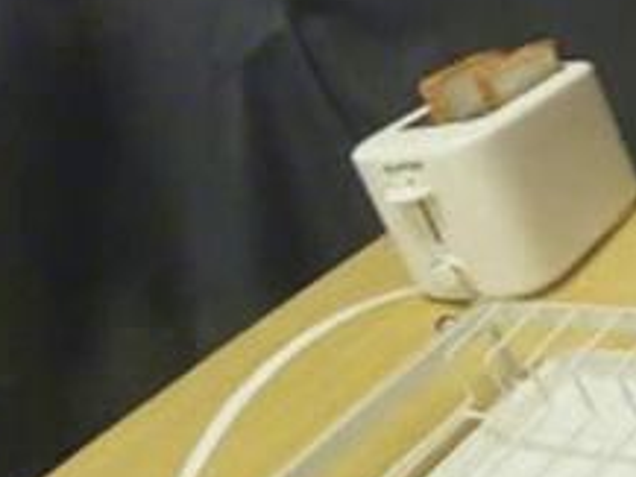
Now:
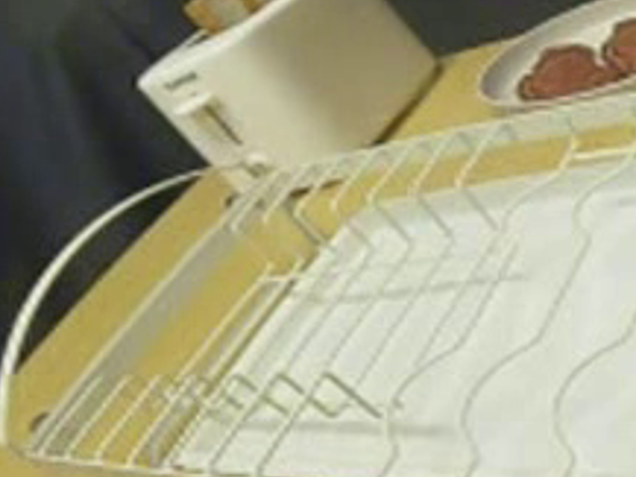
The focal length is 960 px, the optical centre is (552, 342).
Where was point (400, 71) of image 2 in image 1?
[609, 194]
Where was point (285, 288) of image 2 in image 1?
[478, 422]
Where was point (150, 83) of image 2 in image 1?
[367, 157]
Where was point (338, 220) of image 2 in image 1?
[540, 359]
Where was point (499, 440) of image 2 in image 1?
out of view
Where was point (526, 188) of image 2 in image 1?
out of view
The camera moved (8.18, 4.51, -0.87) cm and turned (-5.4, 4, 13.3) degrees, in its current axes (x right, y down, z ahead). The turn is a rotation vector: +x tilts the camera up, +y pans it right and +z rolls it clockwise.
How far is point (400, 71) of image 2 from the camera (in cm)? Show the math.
Match in image 1: (609, 194)
Lens distortion: too large to triangulate
Depth by eye ≈ 75.7 cm
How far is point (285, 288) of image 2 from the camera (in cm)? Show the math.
Match in image 1: (478, 422)
Lens distortion: too large to triangulate
Depth by eye ≈ 59.2 cm
